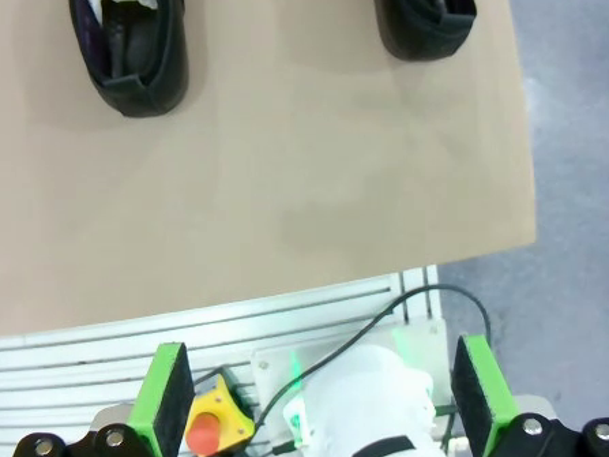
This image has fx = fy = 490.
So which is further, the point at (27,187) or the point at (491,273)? point at (491,273)
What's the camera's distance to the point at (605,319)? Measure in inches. 58.4
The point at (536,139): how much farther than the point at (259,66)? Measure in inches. 37.6
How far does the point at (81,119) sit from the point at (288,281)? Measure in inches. 9.1
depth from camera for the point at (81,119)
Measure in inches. 15.4
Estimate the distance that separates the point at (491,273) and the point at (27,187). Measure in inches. 51.7
